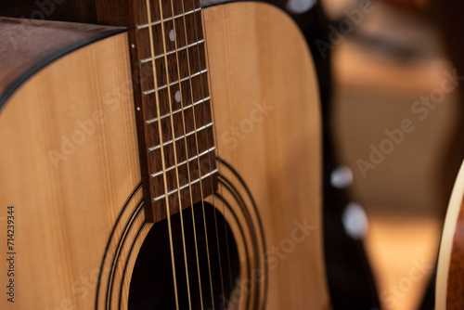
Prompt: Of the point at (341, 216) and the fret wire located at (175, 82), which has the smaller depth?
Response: The fret wire located at (175, 82)

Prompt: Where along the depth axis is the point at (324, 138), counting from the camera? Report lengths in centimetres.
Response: 101.2 centimetres

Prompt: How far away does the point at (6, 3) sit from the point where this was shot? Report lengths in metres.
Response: 0.799 metres

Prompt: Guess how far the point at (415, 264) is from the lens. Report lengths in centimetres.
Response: 105.2 centimetres

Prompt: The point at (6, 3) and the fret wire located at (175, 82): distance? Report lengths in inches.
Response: 5.9 inches

